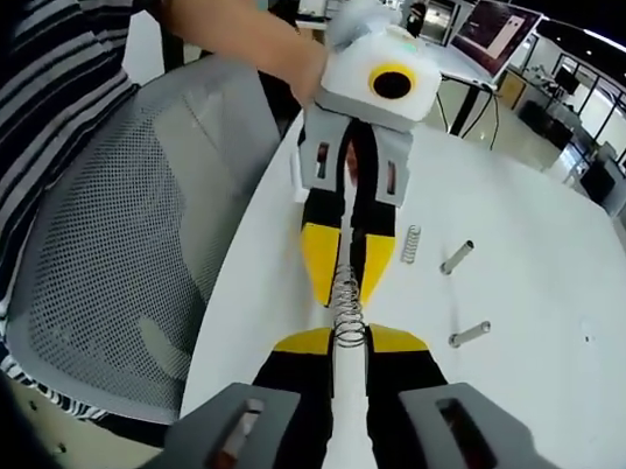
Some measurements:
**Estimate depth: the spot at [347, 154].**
205 mm, roughly.

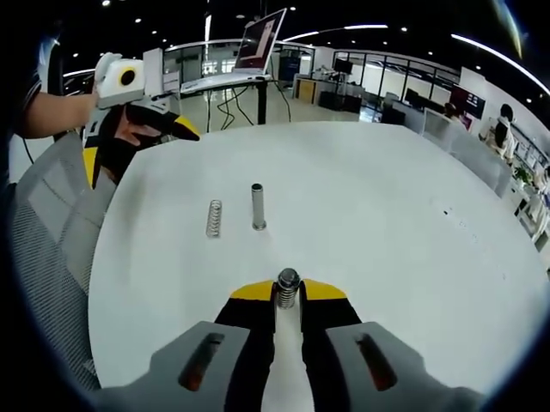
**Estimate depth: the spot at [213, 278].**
158 mm, roughly.

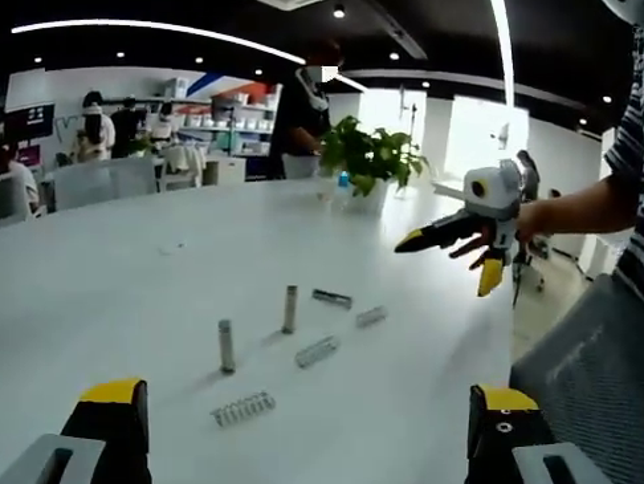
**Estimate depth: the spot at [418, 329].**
339 mm, roughly.

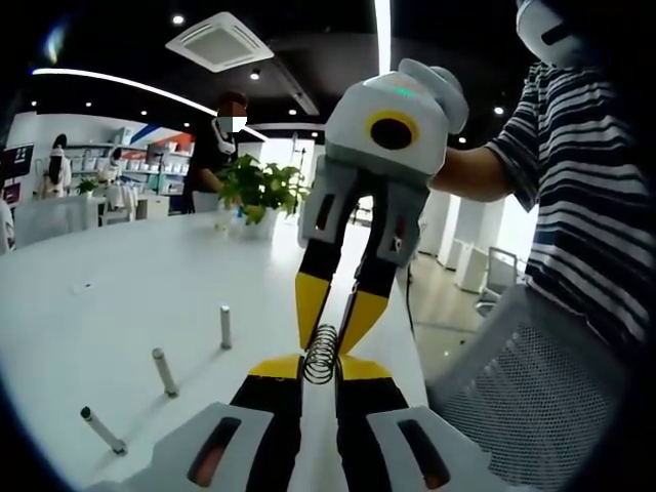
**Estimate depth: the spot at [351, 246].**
935 mm, roughly.

